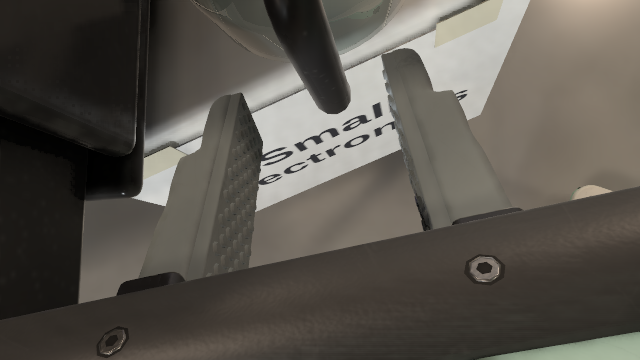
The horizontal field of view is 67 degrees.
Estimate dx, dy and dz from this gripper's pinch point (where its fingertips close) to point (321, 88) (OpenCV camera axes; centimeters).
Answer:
(0.1, -1.0, 3.4)

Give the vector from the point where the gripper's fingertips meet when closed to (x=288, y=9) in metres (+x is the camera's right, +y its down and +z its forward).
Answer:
(-0.009, -0.026, -0.007)

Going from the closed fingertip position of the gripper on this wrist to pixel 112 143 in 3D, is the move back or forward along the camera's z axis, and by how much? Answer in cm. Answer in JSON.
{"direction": "forward", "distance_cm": 8.1}

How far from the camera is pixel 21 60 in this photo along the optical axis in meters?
0.18

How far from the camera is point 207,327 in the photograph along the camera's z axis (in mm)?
64

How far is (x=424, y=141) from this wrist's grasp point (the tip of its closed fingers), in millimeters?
55

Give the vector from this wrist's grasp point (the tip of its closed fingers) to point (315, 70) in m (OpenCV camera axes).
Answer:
(-0.001, -0.014, 0.018)

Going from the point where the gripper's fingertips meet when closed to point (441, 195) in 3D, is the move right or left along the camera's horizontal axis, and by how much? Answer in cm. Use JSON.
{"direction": "right", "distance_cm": 2.3}

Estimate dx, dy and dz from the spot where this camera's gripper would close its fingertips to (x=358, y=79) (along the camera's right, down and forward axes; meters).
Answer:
(0.024, -0.038, 0.150)

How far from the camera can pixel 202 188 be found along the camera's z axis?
0.367ft

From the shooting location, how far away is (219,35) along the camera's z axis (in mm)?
279

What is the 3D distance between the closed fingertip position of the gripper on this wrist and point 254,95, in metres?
0.13

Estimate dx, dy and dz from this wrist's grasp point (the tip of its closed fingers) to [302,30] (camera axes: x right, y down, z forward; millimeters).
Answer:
(-5, -21, -2)

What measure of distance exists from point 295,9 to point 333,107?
0.07 metres

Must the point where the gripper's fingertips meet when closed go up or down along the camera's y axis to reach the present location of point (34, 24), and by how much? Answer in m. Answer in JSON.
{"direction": "up", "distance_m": 0.035}

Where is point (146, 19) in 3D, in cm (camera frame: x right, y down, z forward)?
(-9.7, -9.0, 27.1)

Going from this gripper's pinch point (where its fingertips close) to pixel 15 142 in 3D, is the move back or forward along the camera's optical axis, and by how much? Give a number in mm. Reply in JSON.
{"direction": "forward", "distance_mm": 49}

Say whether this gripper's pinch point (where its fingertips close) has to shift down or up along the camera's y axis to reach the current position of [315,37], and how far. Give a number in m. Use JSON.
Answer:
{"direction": "up", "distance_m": 0.020}
